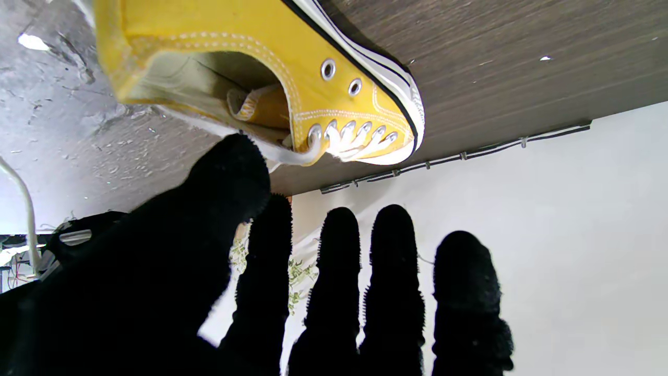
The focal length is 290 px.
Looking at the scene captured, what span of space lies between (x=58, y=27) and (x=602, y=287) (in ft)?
1.640

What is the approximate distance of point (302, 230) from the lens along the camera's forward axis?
51.7 centimetres

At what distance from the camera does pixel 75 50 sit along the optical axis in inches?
5.48

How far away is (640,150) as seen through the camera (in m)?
0.317

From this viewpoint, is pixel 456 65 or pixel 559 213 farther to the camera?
pixel 559 213

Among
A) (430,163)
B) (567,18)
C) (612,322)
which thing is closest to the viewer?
(567,18)

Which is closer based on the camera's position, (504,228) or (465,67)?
(465,67)

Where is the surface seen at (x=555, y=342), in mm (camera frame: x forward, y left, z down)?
(322, -266, 159)

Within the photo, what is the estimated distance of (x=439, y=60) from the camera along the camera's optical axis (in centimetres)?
18.7

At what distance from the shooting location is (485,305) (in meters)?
0.093

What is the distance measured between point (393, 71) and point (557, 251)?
0.320m

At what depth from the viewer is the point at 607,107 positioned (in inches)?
11.83

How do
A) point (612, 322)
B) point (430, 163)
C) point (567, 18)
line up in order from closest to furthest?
point (567, 18)
point (612, 322)
point (430, 163)

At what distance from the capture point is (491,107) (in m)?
0.269

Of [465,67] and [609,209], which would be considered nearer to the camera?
[465,67]

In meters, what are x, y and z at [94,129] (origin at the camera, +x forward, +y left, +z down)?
(0.215, 0.174, -0.056)

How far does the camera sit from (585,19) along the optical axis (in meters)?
0.163

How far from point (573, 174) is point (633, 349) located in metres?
0.196

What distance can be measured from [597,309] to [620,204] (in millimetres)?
121

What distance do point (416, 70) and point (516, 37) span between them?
0.198 feet

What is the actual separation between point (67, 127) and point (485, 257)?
27.6 cm

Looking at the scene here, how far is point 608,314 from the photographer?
0.305 m

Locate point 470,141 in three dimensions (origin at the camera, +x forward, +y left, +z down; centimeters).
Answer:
(35.8, -18.6, -7.8)
